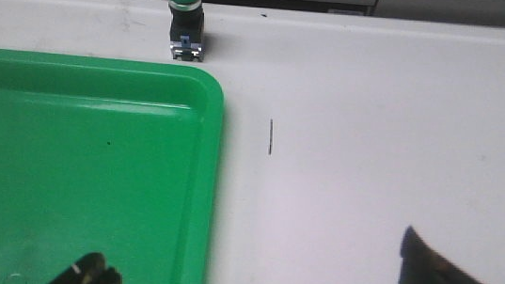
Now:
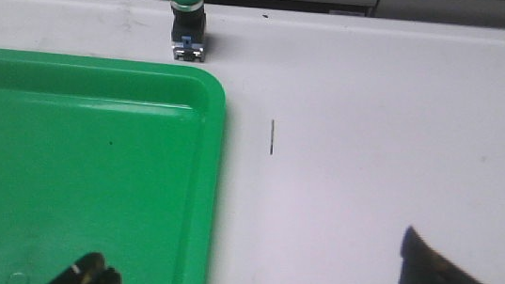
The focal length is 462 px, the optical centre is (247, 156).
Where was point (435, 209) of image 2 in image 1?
[435, 209]
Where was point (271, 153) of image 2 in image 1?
[269, 153]
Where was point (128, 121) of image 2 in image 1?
[126, 121]
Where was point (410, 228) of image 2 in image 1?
[410, 228]
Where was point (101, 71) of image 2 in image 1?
[99, 70]
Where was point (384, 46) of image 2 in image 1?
[383, 45]
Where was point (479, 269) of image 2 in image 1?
[478, 269]
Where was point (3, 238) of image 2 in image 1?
[1, 239]
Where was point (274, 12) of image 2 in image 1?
[272, 12]
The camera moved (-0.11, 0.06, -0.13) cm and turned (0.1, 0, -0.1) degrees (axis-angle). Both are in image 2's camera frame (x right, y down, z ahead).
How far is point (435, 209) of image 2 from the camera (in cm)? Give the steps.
Same point in image 1: (435, 209)
Lens distortion: small
Without the rotation = (435, 209) rotated by (-0.1, 0, 0.1) degrees = (435, 210)
Parallax in y = 210 - 209 = 1 px, too small to triangulate
Depth by eye: about 37.9 cm
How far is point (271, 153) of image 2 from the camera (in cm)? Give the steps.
Same point in image 1: (269, 153)
Lens distortion: small
Without the rotation = (269, 153) rotated by (-0.1, 0, 0.1) degrees = (269, 154)
Parallax in x = 269 - 271 = -2 px, too small to triangulate
Depth by eye: about 39.9 cm
